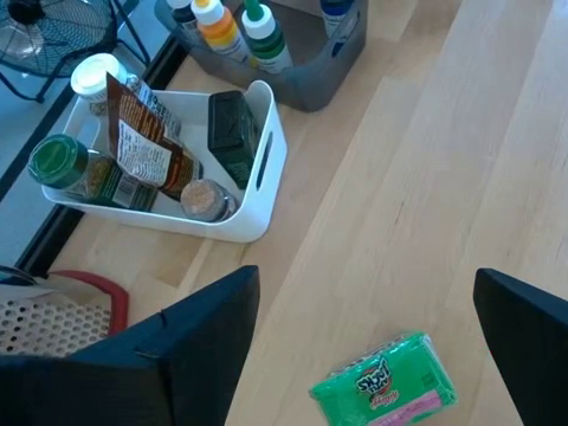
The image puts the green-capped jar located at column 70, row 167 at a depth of 11.7 inches.
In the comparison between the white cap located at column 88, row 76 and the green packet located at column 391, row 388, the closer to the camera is the green packet.
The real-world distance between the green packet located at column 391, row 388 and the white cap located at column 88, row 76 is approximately 13.9 inches.
